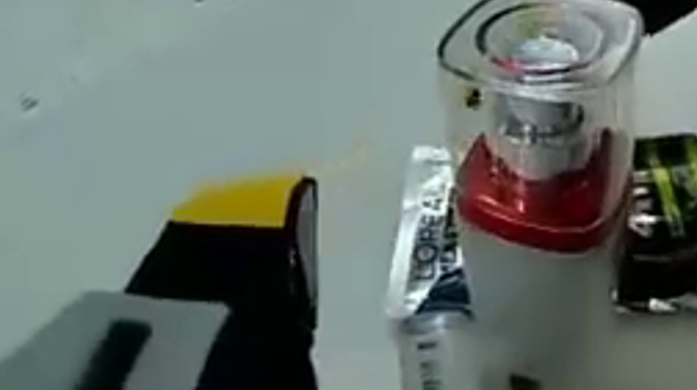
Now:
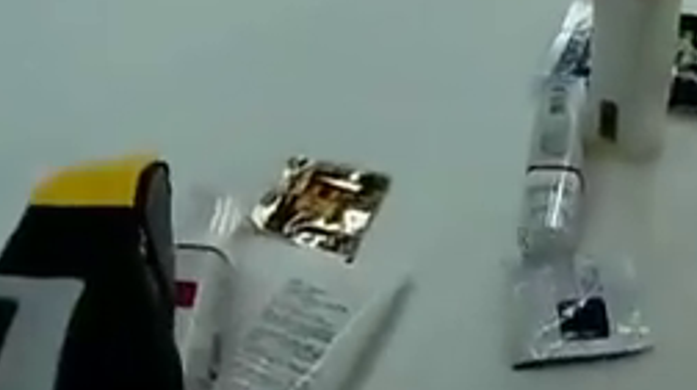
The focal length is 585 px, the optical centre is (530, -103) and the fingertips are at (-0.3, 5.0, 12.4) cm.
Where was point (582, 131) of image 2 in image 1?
out of view
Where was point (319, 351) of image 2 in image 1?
out of view
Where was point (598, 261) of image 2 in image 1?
out of view
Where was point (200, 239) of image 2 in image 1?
out of view
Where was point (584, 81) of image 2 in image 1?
[467, 318]
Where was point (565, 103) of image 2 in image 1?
[446, 373]
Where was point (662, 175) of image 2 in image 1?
out of view
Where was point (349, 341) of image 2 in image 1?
out of view
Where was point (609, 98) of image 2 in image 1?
[523, 373]
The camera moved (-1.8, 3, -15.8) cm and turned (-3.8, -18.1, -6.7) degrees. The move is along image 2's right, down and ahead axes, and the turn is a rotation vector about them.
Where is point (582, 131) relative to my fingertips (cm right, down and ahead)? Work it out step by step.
Same point in image 1: out of view, so can't triangulate
Depth ≈ 30.5 cm
Right of the camera ≈ 2.8 cm
Down from the camera ≈ 13.0 cm
Offset = (right, down, depth) - fingertips = (2.8, 13.0, 30.5) - (-0.3, 5.0, 12.4) = (3.1, 8.0, 18.1) cm
Is that point where the fingertips would close? no
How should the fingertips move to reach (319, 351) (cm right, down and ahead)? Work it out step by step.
Same point in image 1: out of view, so can't triangulate
Depth ≈ 17.2 cm
Right of the camera ≈ -8.6 cm
Down from the camera ≈ 18.4 cm
Offset = (right, down, depth) - fingertips = (-8.6, 18.4, 17.2) - (-0.3, 5.0, 12.4) = (-8.3, 13.4, 4.8) cm
Is that point where the fingertips would close? no
